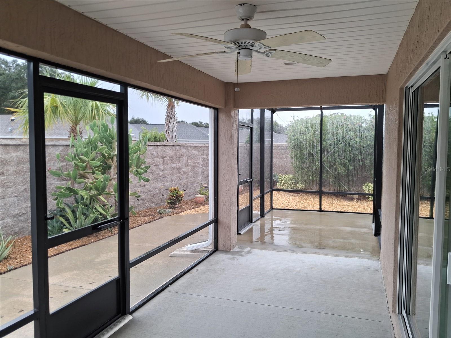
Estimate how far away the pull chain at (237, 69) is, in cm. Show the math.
Opposite edges: (237, 53), (237, 91)
Physical span: about 26.0 cm
Apparent span = 91 - 53 = 38 px
Focal length: about 350 px
Depth = focal length * physical span / apparent span = 350 * 26.0 / 38 = 239.5 cm
